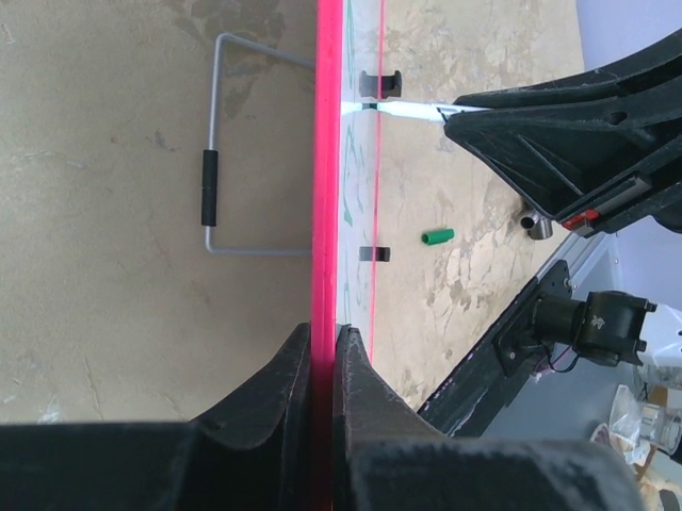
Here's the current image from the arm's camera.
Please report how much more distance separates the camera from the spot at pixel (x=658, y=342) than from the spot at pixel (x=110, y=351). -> 19.8 centimeters
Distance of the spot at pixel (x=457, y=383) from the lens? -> 55.0 centimeters
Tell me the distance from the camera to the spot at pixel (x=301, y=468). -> 8.6 centimeters
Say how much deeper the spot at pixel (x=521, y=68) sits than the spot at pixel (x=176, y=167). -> 25.6 centimeters
